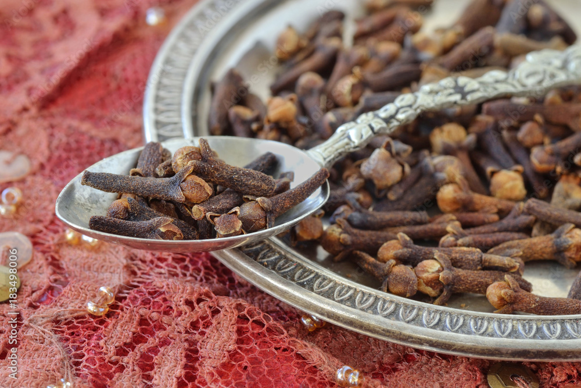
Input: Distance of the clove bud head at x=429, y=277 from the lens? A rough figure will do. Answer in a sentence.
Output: Seen from the camera, the clove bud head at x=429, y=277 lies at a depth of 112 millimetres.
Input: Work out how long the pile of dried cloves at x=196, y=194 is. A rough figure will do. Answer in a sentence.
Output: The actual length of the pile of dried cloves at x=196, y=194 is close to 35 millimetres.
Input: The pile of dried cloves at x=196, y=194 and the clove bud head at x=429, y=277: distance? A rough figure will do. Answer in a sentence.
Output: The straight-line distance between the pile of dried cloves at x=196, y=194 and the clove bud head at x=429, y=277 is 37 millimetres.
